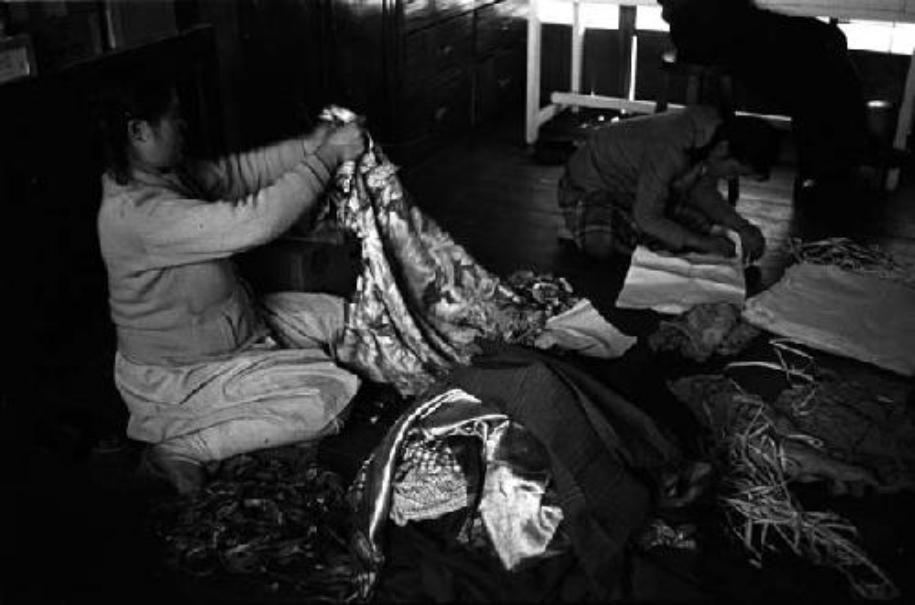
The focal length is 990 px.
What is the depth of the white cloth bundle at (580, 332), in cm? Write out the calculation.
Edges: (545, 323), (637, 339)
Physical size: about 29.1 cm
Size in pixels = sqrt((637 - 545)^2 + (339 - 323)^2) = 93 px
Depth = focal length * physical size / size in pixels = 990 * 29.1 / 93 = 309.8 cm
